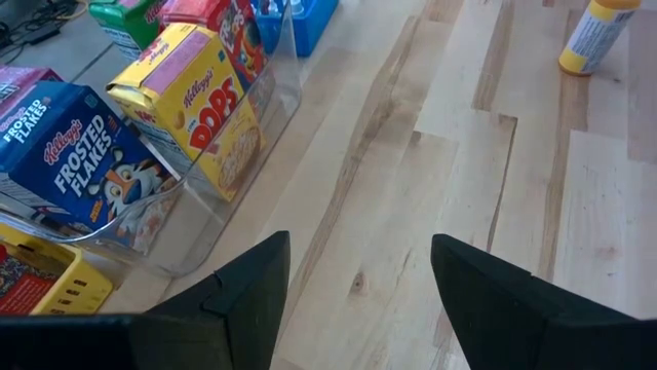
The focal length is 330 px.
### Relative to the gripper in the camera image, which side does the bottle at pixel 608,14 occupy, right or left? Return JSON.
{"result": "right"}

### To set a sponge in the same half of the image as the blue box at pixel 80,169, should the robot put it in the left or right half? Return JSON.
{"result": "left"}

